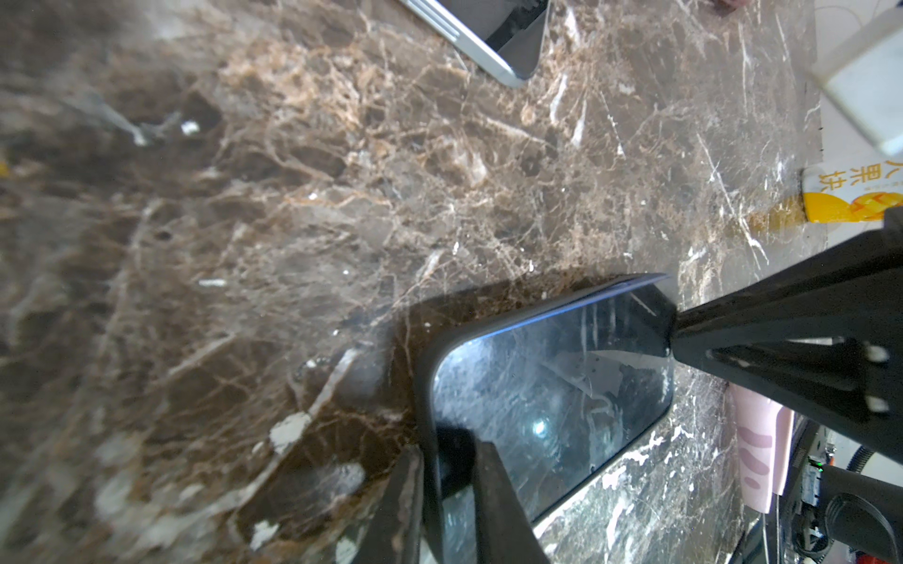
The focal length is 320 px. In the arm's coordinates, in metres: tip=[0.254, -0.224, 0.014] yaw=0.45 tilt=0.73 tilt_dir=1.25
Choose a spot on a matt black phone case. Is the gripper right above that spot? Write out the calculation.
Matt black phone case: pixel (423, 390)
Going straight down, the gripper lands at: (444, 465)
Error right in the picture ≈ -0.009 m
Error up in the picture ≈ 0.023 m
Picture right, in the arm's axes = (cos(yaw), sin(yaw)) = (cos(0.45), sin(0.45)) = (0.900, 0.435)
Picture up, in the arm's axes = (-sin(yaw), cos(yaw)) = (-0.435, 0.900)
Move = error right × picture right + error up × picture up = -0.009 × (0.900, 0.435) + 0.023 × (-0.435, 0.900) = (-0.018, 0.017) m
New position = tip + move = (0.254, -0.224) + (-0.018, 0.017) = (0.236, -0.207) m
Length of the move = √((-0.018)² + 0.017²) = 0.025 m
Lined up (within 0.02 m)? 0.025 ≥ 0.02, so no
